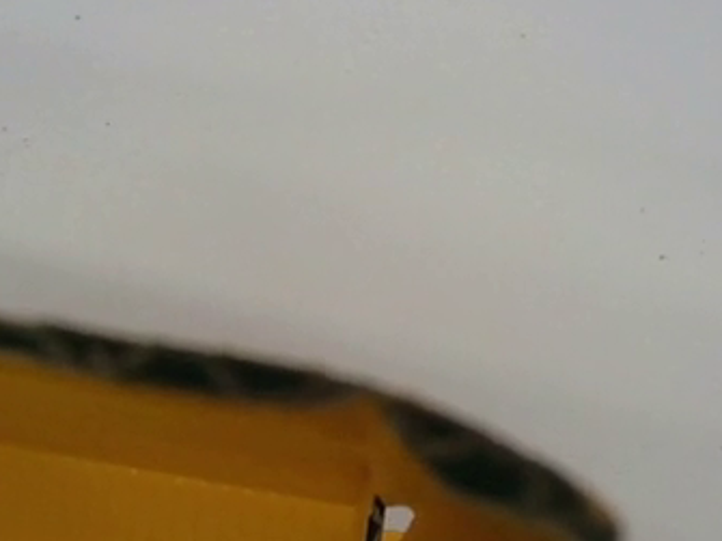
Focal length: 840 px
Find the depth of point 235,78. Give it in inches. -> 11.8 inches
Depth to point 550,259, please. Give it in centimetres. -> 24.3 centimetres
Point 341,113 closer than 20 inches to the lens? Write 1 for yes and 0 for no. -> 1
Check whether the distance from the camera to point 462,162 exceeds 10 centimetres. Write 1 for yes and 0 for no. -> 1
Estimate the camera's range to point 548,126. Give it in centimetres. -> 28.4 centimetres
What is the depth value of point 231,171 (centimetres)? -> 26.8 centimetres
